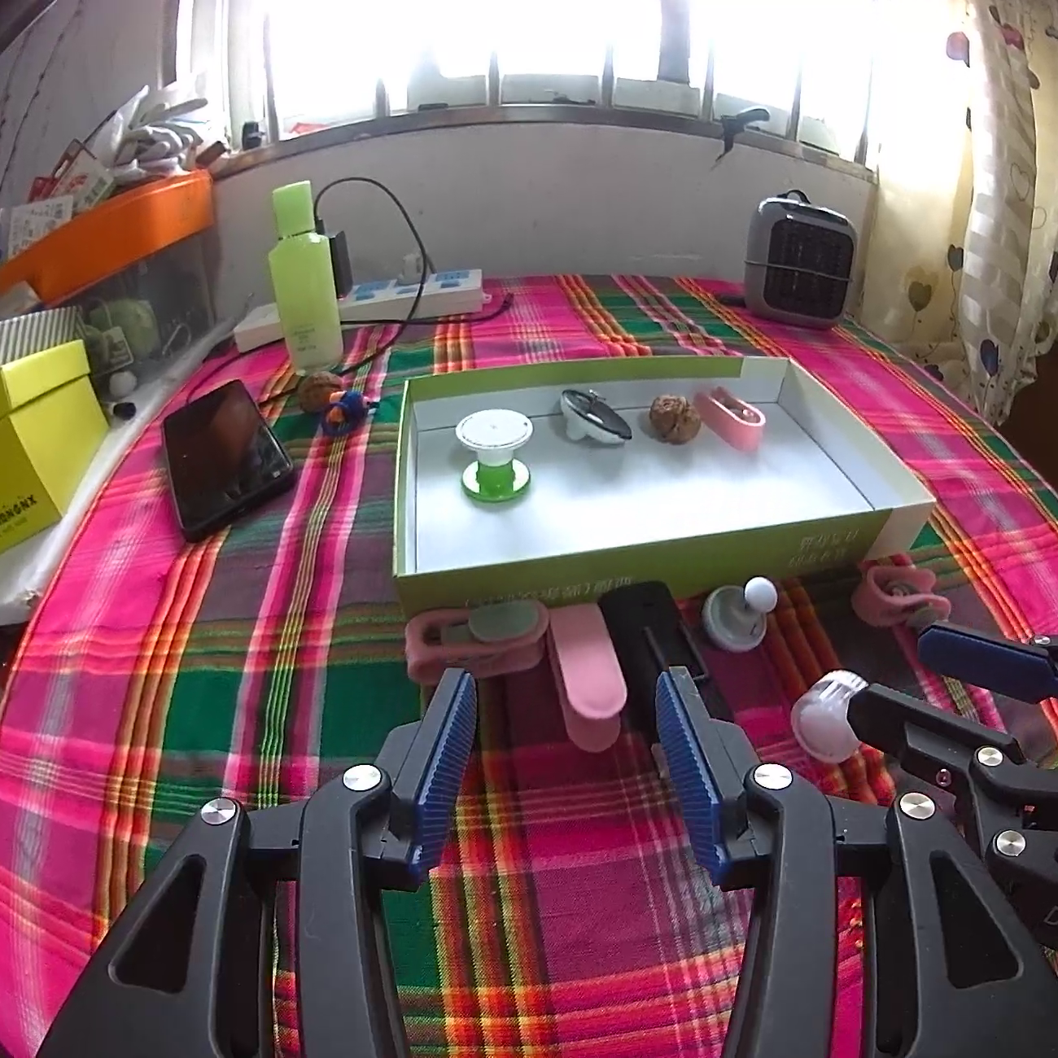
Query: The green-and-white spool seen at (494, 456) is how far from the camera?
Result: About 8.6 in.
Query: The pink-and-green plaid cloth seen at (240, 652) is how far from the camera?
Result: About 6.7 in.
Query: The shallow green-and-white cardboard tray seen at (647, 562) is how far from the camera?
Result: About 6.7 in.
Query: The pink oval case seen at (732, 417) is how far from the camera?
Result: About 10.3 in.
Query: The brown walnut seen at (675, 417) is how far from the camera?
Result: About 10.0 in.
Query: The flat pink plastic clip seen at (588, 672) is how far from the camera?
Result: About 5.8 in.
